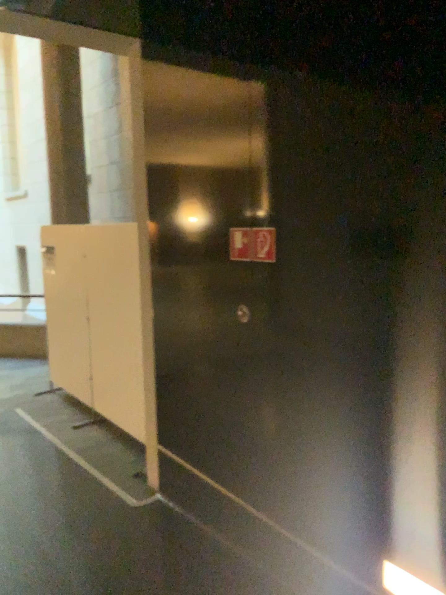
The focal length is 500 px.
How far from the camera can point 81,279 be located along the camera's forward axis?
4.77 m

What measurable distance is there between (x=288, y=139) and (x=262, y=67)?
0.37m

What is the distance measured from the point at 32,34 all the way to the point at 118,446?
314cm

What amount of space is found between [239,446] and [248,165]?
1.41 meters

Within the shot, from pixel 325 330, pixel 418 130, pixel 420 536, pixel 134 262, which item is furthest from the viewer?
pixel 134 262

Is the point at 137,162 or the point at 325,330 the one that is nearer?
the point at 325,330

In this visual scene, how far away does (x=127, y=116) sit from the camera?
3.11 metres

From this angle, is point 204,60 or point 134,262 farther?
point 134,262

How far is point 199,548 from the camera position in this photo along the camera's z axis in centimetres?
260

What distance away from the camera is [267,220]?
2244mm

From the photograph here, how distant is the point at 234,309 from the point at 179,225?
688mm

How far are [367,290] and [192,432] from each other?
64.9 inches

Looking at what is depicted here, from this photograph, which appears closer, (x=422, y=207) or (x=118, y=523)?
(x=422, y=207)

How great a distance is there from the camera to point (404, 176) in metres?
1.65

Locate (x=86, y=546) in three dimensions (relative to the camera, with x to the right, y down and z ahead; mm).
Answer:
(-734, 1376, 2697)

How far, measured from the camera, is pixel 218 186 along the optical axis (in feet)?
8.07

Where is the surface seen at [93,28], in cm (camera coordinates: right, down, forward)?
(-70, -142, 270)

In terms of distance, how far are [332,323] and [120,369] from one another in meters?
2.92

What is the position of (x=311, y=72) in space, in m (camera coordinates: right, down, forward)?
(0.34, -0.84, 1.92)

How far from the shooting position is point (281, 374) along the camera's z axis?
2.24 meters

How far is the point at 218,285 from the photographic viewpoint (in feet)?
8.44

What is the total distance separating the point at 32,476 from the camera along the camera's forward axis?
3.55 meters

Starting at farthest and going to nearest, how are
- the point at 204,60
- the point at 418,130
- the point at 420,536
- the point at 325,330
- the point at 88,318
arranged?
the point at 88,318, the point at 204,60, the point at 325,330, the point at 420,536, the point at 418,130
